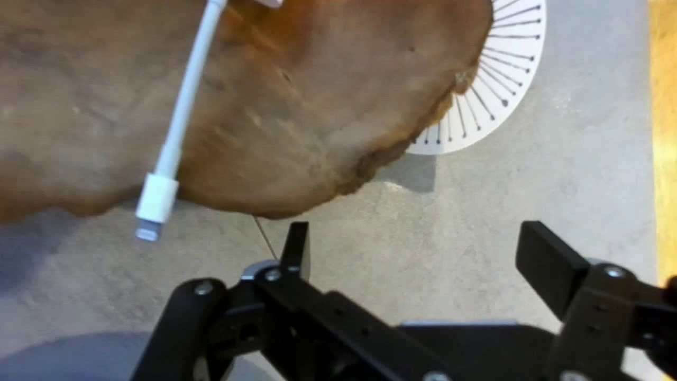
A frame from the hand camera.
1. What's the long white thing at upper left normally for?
It's normally used to charge or connect a phone or tablet.
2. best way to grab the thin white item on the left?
Grip it gently by the plastic plug housing, not by the metal tip or the thin cord.
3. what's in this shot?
A black gripper over a grey surface, with a white charging cable lying across an irregular brown wooden slab and a round white piece with dark radial lines partly under the slab.
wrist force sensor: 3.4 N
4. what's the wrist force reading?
3.4 N
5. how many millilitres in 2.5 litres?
2.5 litres is 2500 millilitres.
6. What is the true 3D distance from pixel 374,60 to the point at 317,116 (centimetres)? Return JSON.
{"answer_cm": 2.7}
